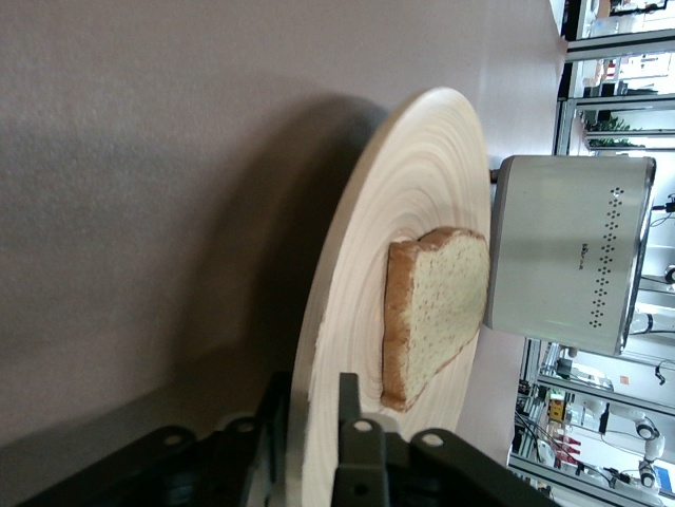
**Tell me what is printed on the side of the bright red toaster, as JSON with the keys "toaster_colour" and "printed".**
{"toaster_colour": "pale cream or off-white, not bright red", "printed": "a pattern of small dark marks and a small line of dark lettering"}

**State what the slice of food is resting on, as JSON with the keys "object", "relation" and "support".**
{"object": "slice of bread", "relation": "on", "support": "round wooden plate"}

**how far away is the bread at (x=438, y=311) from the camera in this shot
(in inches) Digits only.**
11.0

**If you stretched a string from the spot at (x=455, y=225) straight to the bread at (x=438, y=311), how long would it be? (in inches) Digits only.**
2.9

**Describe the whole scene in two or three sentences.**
The image is turned on its side and shows a round wooden plate with a slice of bread, held over or resting near a plain tabletop, with black gripper fingers at the bottom edge. A pale toaster with a pattern of small dark marks stands beyond the plate. In the background is a bright lab-like space with metal frames and white robot arms.

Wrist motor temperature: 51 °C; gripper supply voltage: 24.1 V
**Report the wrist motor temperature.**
51 °C

